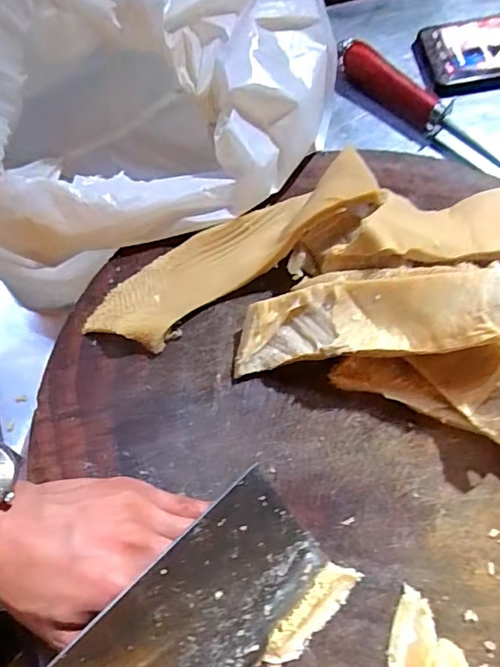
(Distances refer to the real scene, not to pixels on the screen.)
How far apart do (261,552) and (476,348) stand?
0.589 feet

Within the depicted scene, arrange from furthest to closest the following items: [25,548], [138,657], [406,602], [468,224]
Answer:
[468,224], [406,602], [25,548], [138,657]

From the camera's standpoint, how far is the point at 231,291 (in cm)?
37.4

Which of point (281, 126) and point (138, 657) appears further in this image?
point (281, 126)

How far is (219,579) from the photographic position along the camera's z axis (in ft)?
0.837

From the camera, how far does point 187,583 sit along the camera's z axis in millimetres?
246

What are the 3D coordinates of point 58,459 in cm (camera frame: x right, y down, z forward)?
(-12.4, 8.3, 32.2)

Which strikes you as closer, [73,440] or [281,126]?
[73,440]

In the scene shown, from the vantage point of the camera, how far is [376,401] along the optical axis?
0.346 meters

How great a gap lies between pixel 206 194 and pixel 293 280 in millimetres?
87

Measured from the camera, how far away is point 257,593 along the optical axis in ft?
0.873

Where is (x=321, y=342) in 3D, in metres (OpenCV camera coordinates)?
(0.046, 0.007, 0.328)

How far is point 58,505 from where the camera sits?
0.898 feet

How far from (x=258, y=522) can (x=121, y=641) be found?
90 millimetres

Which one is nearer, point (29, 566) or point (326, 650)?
point (29, 566)

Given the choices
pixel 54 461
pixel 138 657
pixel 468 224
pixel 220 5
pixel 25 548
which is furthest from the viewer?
pixel 220 5

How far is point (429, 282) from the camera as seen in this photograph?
1.039 feet

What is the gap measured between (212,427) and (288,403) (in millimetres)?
54

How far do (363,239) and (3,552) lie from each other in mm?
279

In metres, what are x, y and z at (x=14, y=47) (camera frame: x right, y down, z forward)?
(-0.183, -0.217, 0.433)

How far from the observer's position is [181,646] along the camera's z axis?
0.243 metres

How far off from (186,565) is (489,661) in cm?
18.8

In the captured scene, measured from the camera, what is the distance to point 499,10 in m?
0.594
